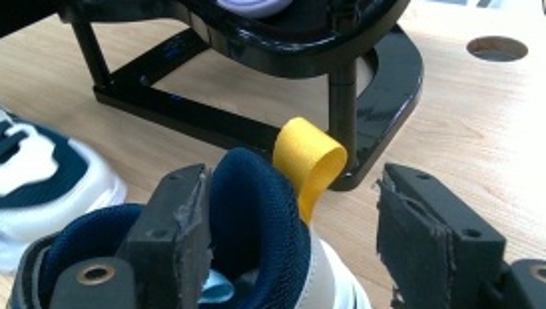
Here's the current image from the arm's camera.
[request] Is the point at <188, 188> nearer the camera than the point at <246, 262>, or is it the reverse?
[reply] the point at <188, 188>
[request] Is the point at <258, 158> nearer the camera than the point at <16, 286>, or is it the reverse?
[reply] the point at <16, 286>
[request] Is the point at <469, 164> nearer the camera than the point at <260, 278>, or is it the reverse?
[reply] the point at <260, 278>
[request] Estimate how far from the lens the point at <246, 132> is. [cm]
[reply] 32.3 cm
[request] How far is the point at <469, 164> from the point at <188, 188>, in cm?
[reply] 24.6 cm
[request] Based on this photo, what's the distance between the point at <258, 158> and the point at <260, 278>, in cm?
[reply] 4.2 cm
